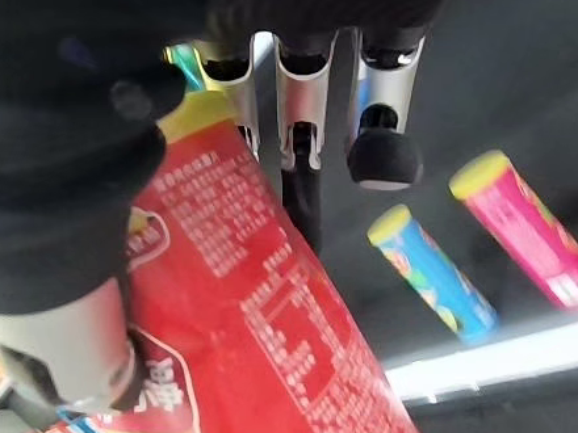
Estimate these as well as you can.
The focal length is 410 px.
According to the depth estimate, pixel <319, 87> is 13.4 centimeters from the camera.
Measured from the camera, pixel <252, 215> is 9.6 centimeters away.
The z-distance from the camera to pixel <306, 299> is 10.1 centimeters.
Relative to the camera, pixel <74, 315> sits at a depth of 6.3 centimeters.
